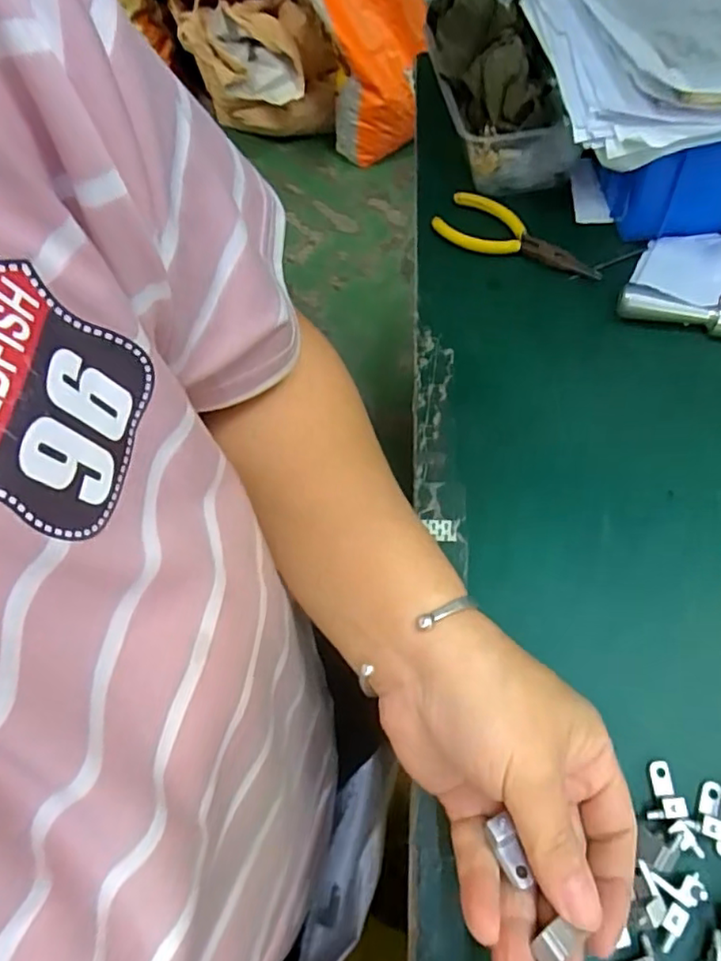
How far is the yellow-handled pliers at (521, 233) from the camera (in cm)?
43.3
